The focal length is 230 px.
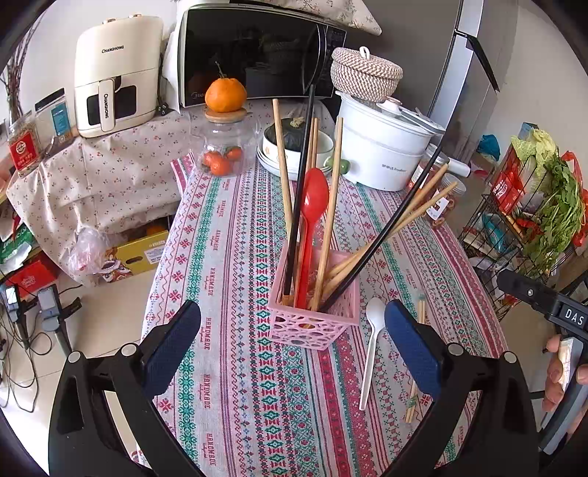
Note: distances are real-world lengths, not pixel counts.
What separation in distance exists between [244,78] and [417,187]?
0.487 meters

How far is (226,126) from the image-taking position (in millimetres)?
376

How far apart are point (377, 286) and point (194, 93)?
525mm

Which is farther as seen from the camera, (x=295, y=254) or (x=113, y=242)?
(x=113, y=242)

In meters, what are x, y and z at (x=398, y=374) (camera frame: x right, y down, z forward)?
(0.133, 0.172, 0.229)

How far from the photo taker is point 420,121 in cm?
35.7

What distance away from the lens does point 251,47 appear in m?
0.373

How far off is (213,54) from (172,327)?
520 mm

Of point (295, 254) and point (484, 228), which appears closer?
point (295, 254)

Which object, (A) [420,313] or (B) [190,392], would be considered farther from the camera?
(A) [420,313]

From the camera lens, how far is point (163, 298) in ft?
0.830

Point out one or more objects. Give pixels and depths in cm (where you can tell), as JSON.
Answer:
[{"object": "white spoon", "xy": [371, 349], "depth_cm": 25.1}, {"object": "patterned tablecloth", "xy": [235, 385], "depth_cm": 20.2}, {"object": "pink lattice utensil holder", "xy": [312, 323]}, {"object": "red spoon", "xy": [311, 220], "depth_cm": 19.8}]

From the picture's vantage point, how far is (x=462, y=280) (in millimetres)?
348

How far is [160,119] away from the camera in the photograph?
1.396ft

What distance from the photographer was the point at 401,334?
89 mm

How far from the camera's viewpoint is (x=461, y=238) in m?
0.539

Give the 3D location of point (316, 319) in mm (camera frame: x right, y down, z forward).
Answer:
(19, 68, 186)

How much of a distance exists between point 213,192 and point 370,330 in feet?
1.147
